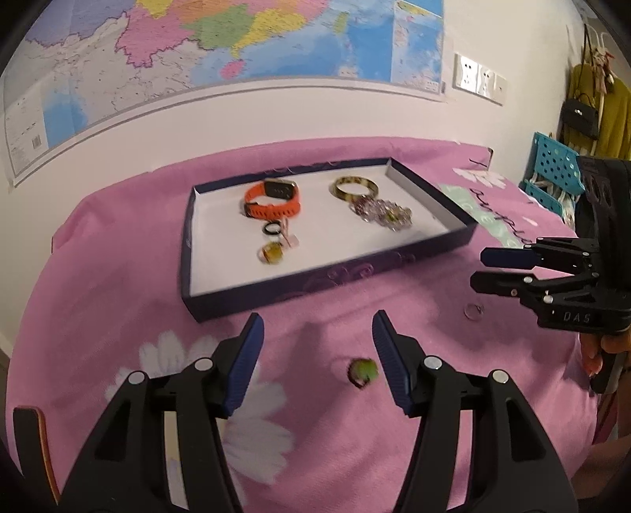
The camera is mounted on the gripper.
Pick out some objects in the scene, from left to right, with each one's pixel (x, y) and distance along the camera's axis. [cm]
1. white shallow box: [222, 274], 20.9 cm
2. yellow stone ring: [271, 253], 21.7 cm
3. orange smartwatch: [288, 190], 29.4 cm
4. yellow patterned bangle: [373, 190], 32.6 cm
5. silver ring: [474, 312], 18.1 cm

